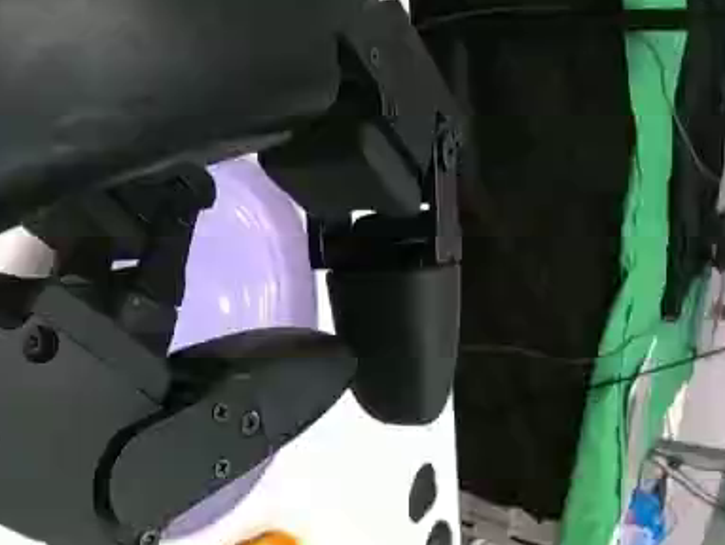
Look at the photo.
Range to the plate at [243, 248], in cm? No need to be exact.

42

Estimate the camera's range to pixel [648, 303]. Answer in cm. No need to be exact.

106

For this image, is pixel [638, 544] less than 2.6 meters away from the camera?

yes

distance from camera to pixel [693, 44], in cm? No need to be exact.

102

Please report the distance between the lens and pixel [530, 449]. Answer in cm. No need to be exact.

107

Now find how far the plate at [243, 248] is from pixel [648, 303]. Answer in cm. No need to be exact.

80

